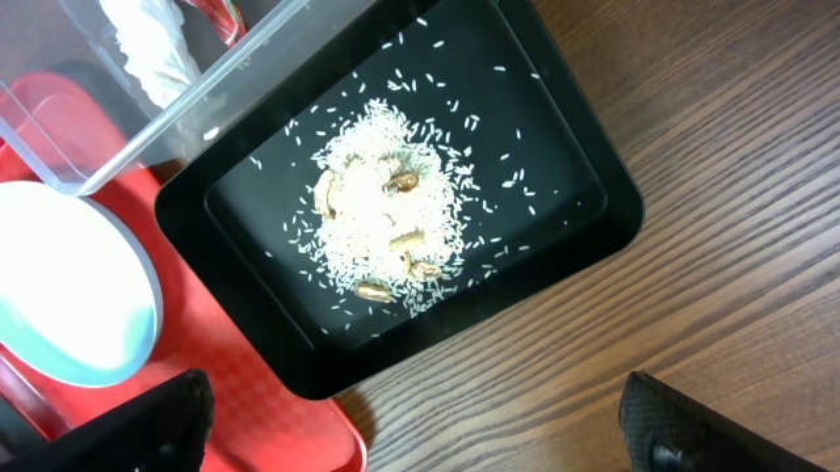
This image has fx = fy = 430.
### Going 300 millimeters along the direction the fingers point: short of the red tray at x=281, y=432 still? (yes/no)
No.

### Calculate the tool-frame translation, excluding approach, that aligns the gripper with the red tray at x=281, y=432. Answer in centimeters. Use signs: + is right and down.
[-12, 25]

